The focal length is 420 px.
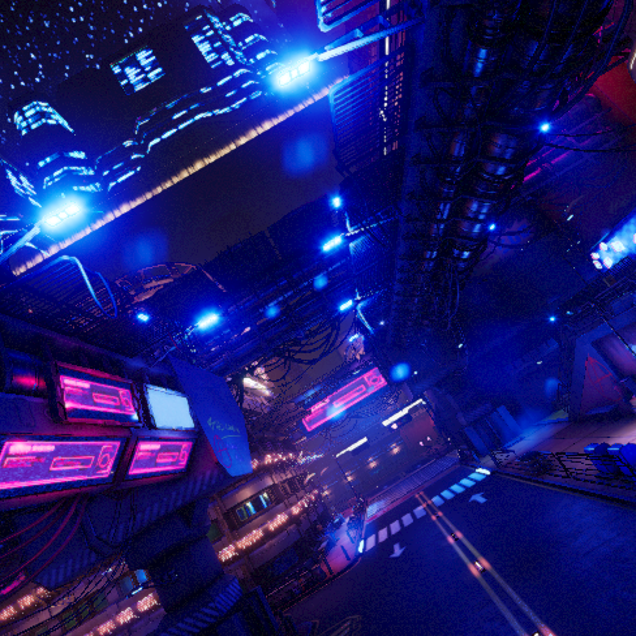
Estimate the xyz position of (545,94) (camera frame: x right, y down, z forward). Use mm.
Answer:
(5631, -5499, 10459)

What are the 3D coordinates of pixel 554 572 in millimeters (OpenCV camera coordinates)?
(6786, 7313, 11458)

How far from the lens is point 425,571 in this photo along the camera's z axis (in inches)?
687

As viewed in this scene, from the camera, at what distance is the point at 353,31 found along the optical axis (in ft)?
29.5

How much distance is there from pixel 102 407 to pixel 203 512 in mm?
10273

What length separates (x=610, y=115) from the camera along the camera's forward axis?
29.3m

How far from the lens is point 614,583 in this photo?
9511 millimetres

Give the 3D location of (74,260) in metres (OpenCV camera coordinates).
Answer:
(-5.68, -1.34, 9.98)

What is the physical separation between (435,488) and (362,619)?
2007cm

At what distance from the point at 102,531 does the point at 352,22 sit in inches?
2098

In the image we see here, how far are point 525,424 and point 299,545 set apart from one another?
22.0 metres

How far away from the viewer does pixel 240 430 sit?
74.0 ft

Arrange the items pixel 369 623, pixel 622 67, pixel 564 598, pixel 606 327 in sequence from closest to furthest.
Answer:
1. pixel 564 598
2. pixel 369 623
3. pixel 606 327
4. pixel 622 67

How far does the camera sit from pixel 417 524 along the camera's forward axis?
26191 mm

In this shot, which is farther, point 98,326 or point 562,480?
point 562,480

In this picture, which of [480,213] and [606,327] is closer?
[480,213]

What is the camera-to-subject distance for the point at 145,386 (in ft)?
46.8

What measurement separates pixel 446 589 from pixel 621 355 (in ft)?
45.7

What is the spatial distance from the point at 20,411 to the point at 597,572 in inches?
570

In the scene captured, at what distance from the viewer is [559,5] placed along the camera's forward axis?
27.9 feet

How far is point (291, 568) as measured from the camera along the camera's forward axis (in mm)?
31015

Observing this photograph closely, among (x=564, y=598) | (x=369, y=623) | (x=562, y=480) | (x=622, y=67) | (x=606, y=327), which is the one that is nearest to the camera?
(x=564, y=598)

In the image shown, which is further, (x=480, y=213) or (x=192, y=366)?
(x=192, y=366)
